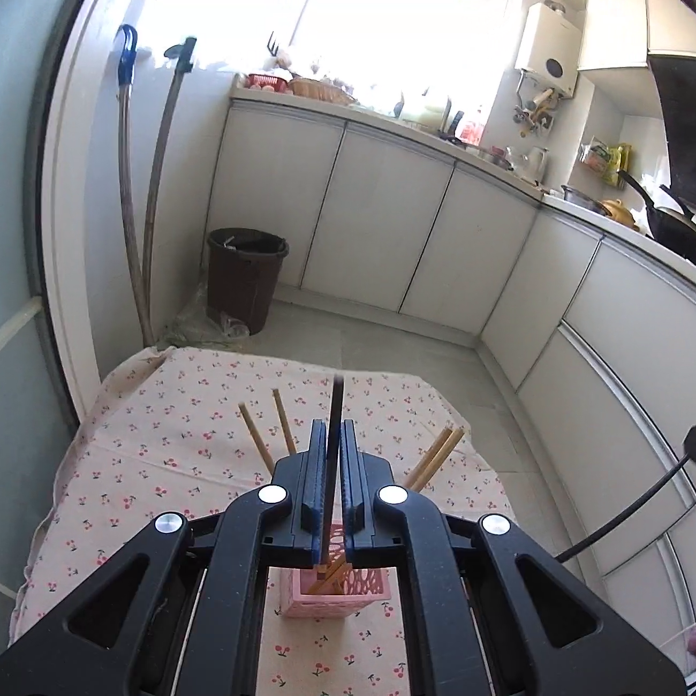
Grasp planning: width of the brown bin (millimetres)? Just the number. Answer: 221
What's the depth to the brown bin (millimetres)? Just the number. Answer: 918
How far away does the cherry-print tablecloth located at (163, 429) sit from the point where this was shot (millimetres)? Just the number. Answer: 389
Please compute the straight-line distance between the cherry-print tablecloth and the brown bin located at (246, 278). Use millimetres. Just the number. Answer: 615
